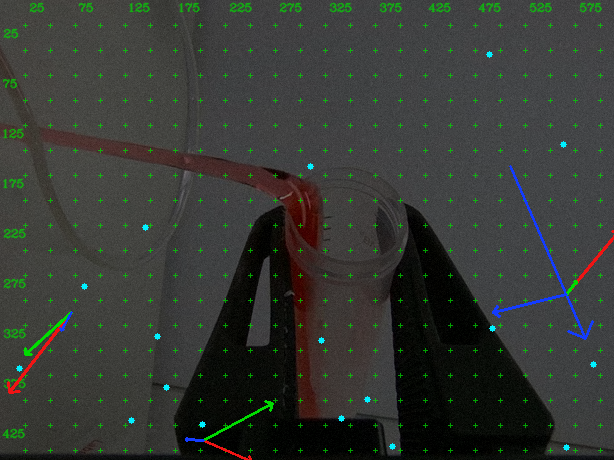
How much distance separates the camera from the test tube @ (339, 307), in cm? The test tube @ (339, 307) sits about 14.8 cm away.
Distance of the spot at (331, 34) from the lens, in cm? The depth is 38.9 cm.
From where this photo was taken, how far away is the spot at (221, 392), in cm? Its depth is about 9.9 cm.
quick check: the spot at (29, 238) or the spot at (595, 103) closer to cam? The spot at (29, 238) is closest.
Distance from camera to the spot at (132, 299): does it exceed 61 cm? no
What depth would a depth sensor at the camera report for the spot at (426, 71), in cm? Its depth is about 37.9 cm.
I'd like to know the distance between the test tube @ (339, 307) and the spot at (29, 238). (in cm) Around 16.6 cm, point to point.
